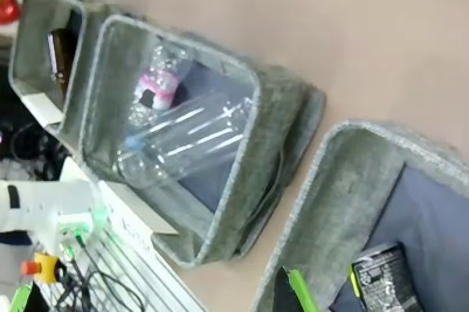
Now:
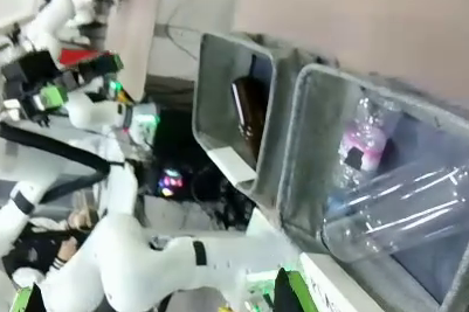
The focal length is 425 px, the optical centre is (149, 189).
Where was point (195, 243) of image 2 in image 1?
[9, 187]
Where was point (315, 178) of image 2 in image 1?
[114, 116]
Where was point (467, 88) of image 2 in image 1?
[252, 41]
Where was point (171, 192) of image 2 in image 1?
out of view
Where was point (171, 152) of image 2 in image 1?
out of view
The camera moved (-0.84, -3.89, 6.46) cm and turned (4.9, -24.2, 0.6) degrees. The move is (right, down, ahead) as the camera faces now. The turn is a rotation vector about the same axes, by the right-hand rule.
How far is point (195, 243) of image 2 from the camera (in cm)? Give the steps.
Same point in image 1: (9, 187)
Lens distortion: too large to triangulate
Estimated depth ≈ 86.4 cm
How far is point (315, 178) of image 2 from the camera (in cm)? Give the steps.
Same point in image 1: (114, 116)
Lens distortion: too large to triangulate
Estimated depth ≈ 50.8 cm
